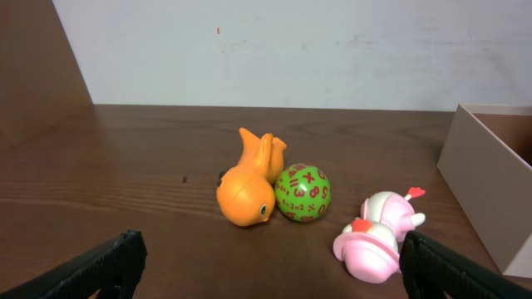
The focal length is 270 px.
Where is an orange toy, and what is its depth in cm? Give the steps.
Pixel: (244, 192)
Opposite edges: (225, 172), (272, 183)
Size in the image = √((272 - 225)² + (183 - 172)²) = 48 px
Physical size ≈ 5.7 cm
Depth = focal length × physical size / size in the image = 270 × 5.7 / 48 = 32.1 cm
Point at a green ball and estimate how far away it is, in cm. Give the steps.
Pixel: (302, 185)
Opposite edges: (302, 164), (302, 221)
Size in the image = 221 - 164 = 57 px
Physical size ≈ 6.5 cm
Depth = focal length × physical size / size in the image = 270 × 6.5 / 57 = 30.8 cm
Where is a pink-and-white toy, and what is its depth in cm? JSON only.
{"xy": [364, 246], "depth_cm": 24.4}
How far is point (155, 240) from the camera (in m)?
0.31
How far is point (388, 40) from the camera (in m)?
0.53
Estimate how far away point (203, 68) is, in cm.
61.9
